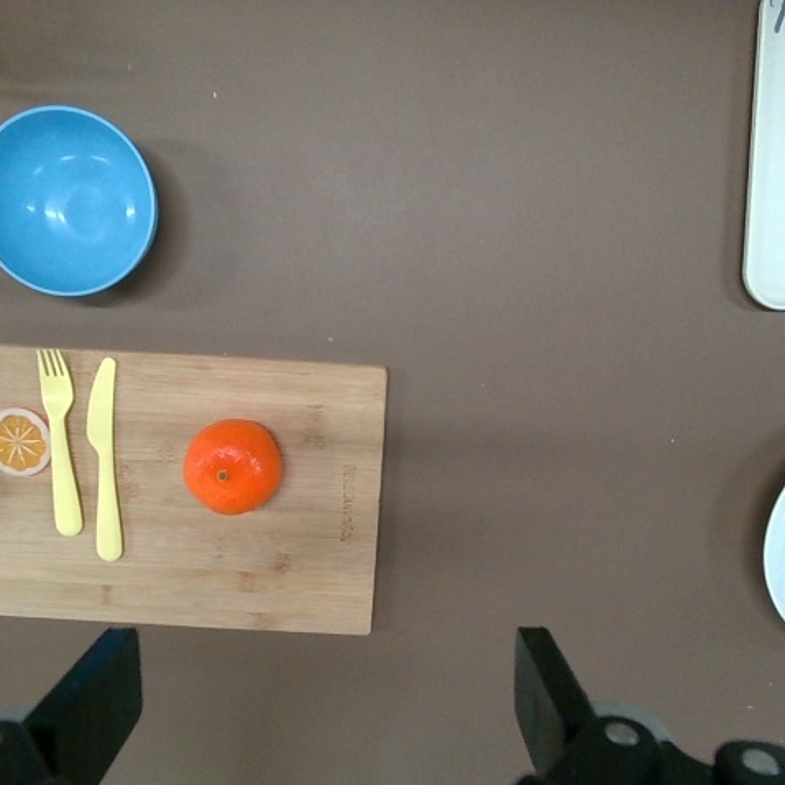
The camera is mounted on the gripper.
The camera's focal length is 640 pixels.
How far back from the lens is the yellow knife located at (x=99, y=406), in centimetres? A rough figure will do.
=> 53 centimetres.
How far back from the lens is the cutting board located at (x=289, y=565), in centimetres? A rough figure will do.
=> 55 centimetres.
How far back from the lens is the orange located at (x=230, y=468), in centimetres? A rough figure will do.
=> 48 centimetres.
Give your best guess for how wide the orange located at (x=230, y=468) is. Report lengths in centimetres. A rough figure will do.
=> 7 centimetres.
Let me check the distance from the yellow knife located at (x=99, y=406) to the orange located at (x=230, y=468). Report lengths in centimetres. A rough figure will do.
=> 14 centimetres.
